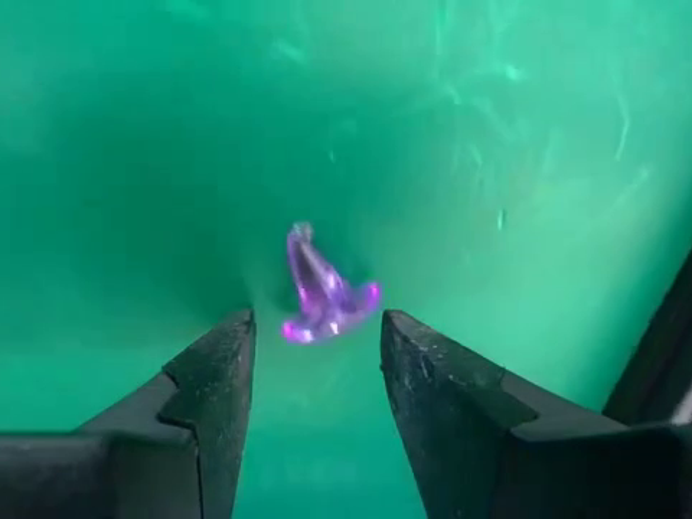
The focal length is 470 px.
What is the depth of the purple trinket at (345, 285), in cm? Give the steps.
Actual size ~ 2.1 cm
Edges: (294, 282), (379, 287)
Size in the image = sqrt((379 - 294)**2 + (287 - 282)**2) = 85 px
Depth = focal length * actual size / size in the image = 470 * 2.1 / 85 = 11.6 cm
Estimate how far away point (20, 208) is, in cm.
9.0
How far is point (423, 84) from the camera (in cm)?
9.2
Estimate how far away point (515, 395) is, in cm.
6.7
